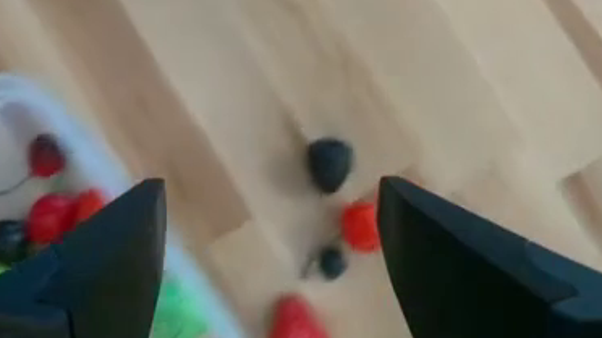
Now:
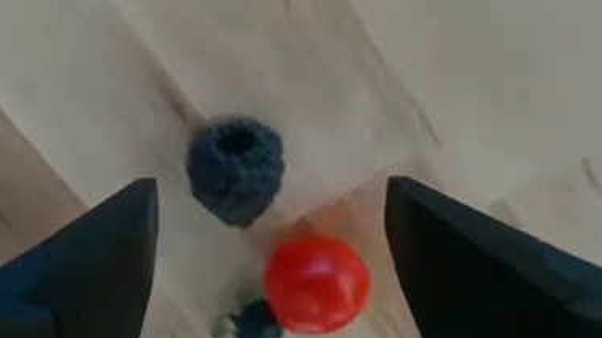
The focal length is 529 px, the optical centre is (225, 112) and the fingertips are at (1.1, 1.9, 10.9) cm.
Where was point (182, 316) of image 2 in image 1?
[282, 265]
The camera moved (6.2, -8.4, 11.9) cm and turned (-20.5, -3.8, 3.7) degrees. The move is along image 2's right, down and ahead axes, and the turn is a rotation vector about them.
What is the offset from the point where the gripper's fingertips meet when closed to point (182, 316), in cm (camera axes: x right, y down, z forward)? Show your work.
Match in image 1: (282, 265)
Lens distortion: small
With the camera's turn undone = (282, 265) rotated by (20.5, 3.8, -3.7) degrees = (319, 67)
Parallax in y = 67 − 316 = -249 px
Pixels from centre = 67 − 112 = -45 px
Depth = (focal length × move down − pixels from centre × move ahead) ÷ parallax = (529 × (-8.4) − (-45) × 11.9) ÷ (-249) = (-4443.6 − (-535.5)) ÷ (-249) = -3908.1 ÷ (-249) = 15.7 cm
Right of the camera = (x − centre x) × depth ÷ focal length = (182 − 225) × 15.7 ÷ 529 = -1.3 cm
Down from the camera = (y − centre y) × depth ÷ focal length = (316 − 112) × 15.7 ÷ 529 = 6.1 cm
Offset = (right, down, depth) − fingertips = (-1.3, 6.1, 15.7) − (1.1, 1.9, 10.9) = (-2.4, 4.2, 4.8) cm
Between the fingers? no
